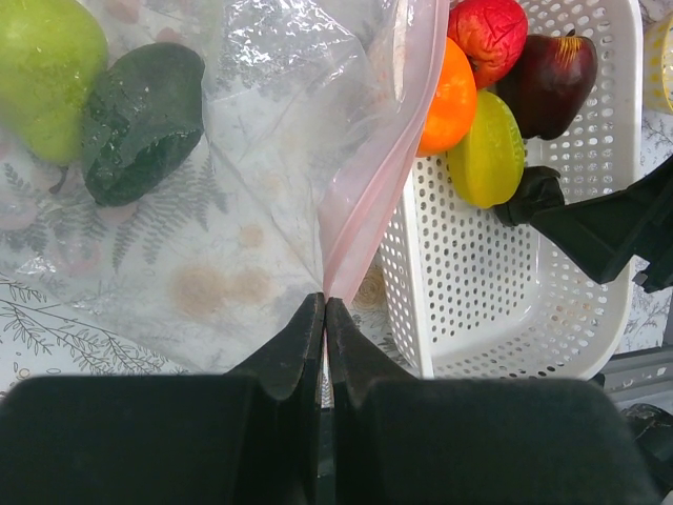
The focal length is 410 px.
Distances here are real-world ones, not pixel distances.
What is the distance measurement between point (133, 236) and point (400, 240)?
185mm

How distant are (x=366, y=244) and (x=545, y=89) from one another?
285 mm

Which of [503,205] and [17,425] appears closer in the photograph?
[17,425]

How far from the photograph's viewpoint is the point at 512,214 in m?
0.372

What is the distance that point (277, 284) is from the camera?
33.2cm

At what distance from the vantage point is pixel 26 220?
0.844ft

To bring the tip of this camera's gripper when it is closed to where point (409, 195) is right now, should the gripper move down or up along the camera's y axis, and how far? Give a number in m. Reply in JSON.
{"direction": "up", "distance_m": 0.057}

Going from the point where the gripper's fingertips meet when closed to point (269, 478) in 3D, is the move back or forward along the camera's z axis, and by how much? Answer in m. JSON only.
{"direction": "back", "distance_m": 0.106}

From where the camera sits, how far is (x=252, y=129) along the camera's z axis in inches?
11.95

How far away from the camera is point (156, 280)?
0.294 metres

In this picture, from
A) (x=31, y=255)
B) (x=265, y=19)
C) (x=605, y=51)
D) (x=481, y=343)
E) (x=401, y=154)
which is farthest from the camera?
(x=481, y=343)

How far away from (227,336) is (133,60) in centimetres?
19.9

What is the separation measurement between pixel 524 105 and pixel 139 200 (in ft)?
1.033

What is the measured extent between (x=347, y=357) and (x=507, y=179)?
306mm

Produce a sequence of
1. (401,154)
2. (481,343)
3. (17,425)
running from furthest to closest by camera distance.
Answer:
1. (481,343)
2. (401,154)
3. (17,425)

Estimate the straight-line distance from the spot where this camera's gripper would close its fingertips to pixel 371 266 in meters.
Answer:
0.212

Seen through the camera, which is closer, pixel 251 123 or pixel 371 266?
pixel 251 123

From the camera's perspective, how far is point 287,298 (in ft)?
1.107

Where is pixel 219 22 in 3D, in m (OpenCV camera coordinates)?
(-0.075, -0.161, 0.282)

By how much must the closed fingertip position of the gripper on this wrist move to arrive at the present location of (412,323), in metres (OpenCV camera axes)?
(0.065, 0.032, 0.159)

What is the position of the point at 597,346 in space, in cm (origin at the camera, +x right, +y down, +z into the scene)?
(25.6, 8.6, 38.8)

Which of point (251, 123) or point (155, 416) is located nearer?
point (155, 416)

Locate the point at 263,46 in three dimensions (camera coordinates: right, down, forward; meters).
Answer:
(-0.047, -0.151, 0.296)

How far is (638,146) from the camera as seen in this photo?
34.7cm

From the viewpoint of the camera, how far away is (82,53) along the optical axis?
0.725 ft

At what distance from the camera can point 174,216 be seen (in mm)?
292
